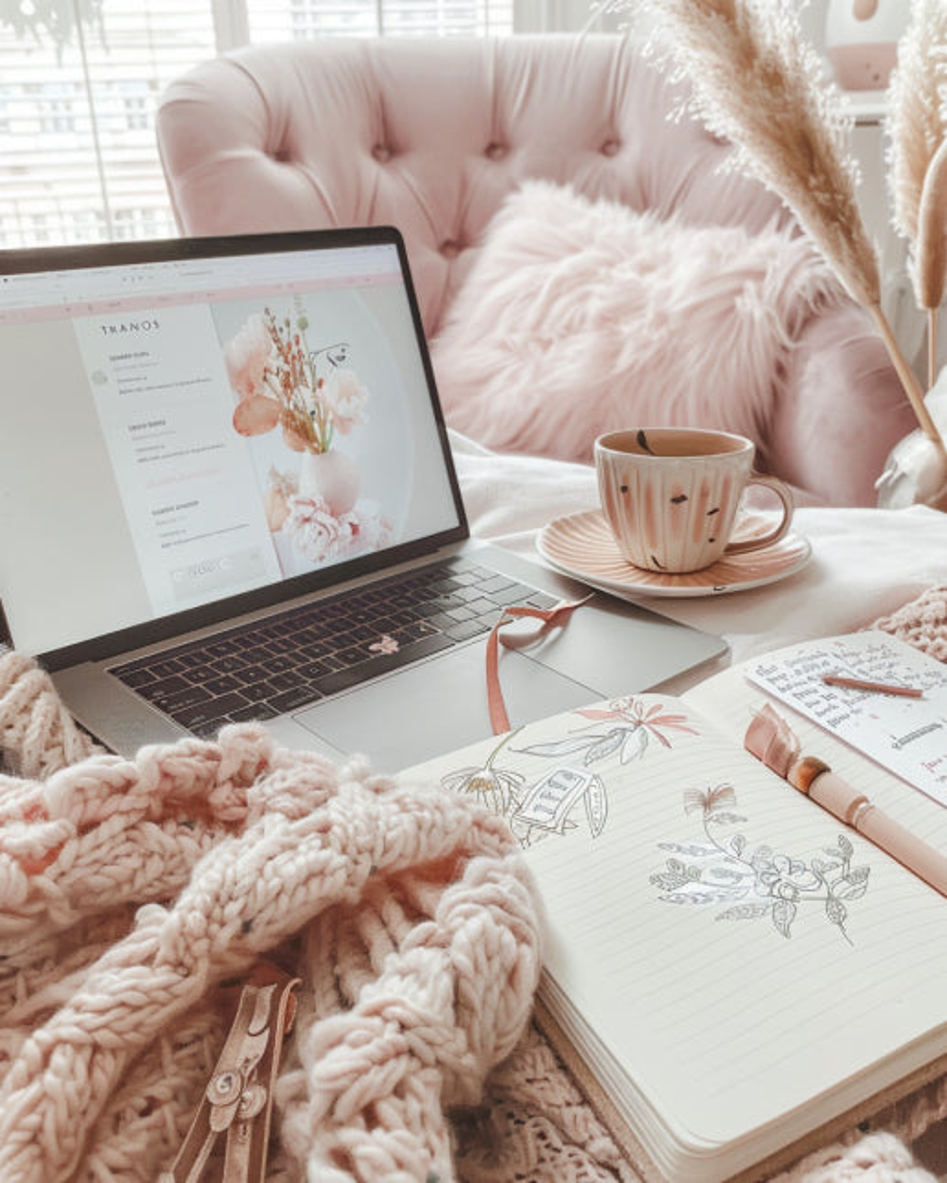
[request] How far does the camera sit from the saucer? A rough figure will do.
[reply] about 0.94 m
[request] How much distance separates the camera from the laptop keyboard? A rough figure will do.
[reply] about 0.87 m
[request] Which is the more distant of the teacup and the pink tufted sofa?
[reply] the pink tufted sofa
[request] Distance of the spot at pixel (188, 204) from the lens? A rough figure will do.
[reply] about 1.39 m
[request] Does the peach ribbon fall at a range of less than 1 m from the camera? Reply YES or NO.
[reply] YES
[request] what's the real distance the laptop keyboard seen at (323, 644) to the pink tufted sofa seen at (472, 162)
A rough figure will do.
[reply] about 0.88 m
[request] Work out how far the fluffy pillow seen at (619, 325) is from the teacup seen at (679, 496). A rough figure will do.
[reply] about 0.50 m
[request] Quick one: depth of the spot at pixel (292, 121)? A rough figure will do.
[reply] about 1.49 m
